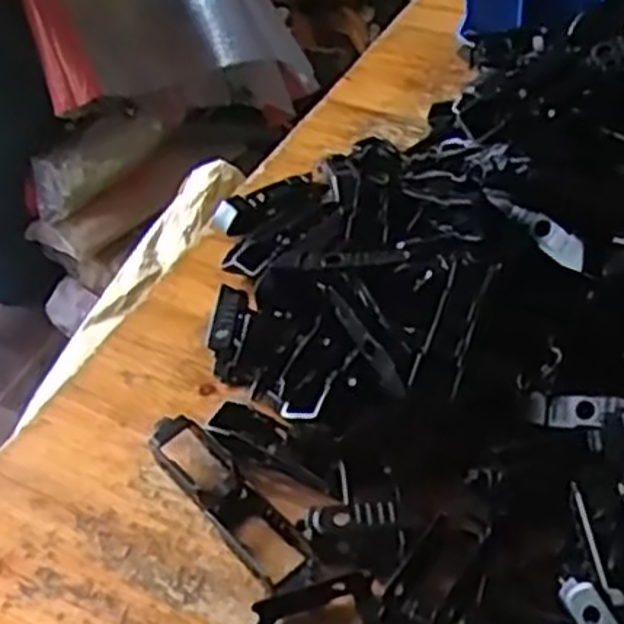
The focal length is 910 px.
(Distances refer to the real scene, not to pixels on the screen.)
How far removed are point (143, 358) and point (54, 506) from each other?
0.085 m

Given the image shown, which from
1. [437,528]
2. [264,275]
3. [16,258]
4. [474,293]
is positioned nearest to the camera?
[437,528]

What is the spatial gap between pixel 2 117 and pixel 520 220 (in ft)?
3.734

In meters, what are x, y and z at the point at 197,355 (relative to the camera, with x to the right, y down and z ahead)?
(-0.055, 0.021, 0.438)

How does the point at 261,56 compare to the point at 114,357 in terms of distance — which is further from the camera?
the point at 261,56

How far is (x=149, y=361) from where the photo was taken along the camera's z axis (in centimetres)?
43.9

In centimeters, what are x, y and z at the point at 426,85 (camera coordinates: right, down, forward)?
(7.5, -14.8, 58.8)

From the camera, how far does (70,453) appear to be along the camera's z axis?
1.318 feet

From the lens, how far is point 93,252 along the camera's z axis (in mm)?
1443

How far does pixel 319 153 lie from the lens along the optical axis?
0.542 meters

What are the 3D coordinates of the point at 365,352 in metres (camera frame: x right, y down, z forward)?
(0.023, 0.017, 0.388)

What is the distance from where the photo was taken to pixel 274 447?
1.273ft

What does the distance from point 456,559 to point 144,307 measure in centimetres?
20.9

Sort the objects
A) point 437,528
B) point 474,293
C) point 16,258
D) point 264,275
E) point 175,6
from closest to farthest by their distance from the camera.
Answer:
point 437,528, point 474,293, point 264,275, point 175,6, point 16,258

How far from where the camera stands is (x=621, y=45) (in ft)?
1.421

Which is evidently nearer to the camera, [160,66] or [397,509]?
[397,509]

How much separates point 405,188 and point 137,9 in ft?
3.531

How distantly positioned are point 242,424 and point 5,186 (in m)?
1.191

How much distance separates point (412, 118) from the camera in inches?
22.05

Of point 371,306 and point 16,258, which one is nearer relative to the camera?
point 371,306

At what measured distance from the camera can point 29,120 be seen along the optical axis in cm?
140.2

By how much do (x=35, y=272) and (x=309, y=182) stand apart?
1.203 metres

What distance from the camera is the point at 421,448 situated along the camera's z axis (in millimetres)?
357
